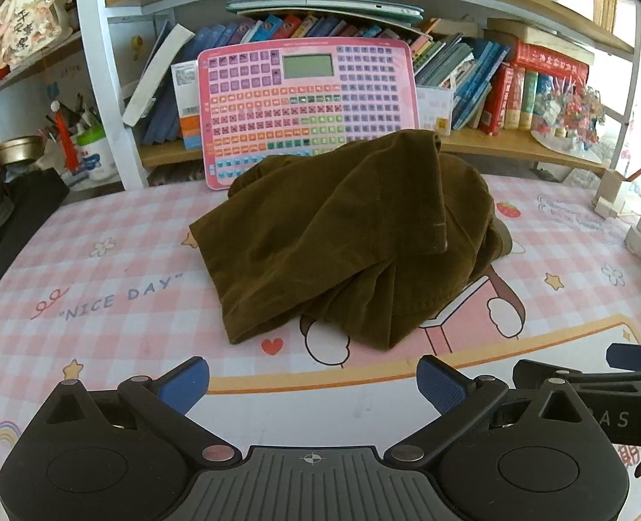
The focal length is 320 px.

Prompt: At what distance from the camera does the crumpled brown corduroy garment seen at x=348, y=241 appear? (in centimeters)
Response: 23.3

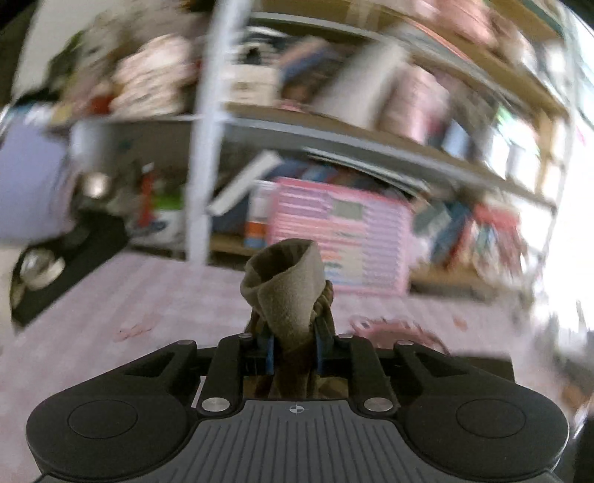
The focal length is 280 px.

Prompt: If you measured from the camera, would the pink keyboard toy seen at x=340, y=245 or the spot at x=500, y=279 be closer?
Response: pink keyboard toy seen at x=340, y=245

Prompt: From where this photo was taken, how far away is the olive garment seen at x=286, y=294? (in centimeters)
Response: 10.8

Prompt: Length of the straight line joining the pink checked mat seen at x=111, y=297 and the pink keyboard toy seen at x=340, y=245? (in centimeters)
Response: 43.9

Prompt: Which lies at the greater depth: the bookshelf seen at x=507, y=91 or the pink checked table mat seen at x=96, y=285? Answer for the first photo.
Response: bookshelf

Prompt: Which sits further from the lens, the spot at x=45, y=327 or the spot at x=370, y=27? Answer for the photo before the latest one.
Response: spot at x=370, y=27

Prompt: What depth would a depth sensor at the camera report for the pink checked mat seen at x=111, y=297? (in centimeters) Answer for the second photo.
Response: 38.2

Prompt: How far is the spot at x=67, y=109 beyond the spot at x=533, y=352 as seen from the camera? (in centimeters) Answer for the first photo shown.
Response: 28.1

